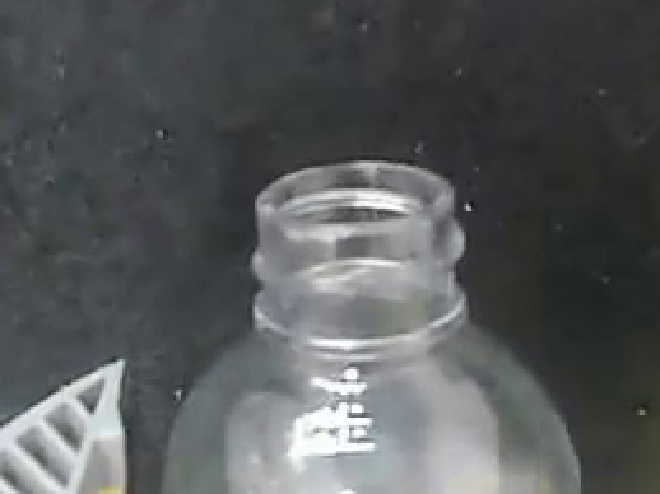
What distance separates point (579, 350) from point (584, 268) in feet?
0.034

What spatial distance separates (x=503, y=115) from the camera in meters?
0.120

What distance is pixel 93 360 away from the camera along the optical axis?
0.130 metres

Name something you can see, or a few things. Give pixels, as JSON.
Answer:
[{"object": "clear bottle", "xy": [360, 482]}]

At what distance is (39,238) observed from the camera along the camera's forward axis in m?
0.124

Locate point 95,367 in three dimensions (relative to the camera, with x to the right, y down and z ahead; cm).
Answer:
(-2.7, 1.4, 13.0)

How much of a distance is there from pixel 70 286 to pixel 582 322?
57 mm

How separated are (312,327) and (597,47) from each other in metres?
0.040

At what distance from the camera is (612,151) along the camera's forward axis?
0.402 feet

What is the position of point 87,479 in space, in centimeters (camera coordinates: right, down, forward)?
(-2.3, 2.2, 11.0)

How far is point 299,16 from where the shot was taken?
0.115 meters

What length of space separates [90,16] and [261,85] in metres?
0.018

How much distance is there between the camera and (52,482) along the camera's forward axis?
0.107 metres

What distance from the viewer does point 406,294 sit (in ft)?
0.360

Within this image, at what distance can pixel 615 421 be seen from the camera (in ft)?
0.449
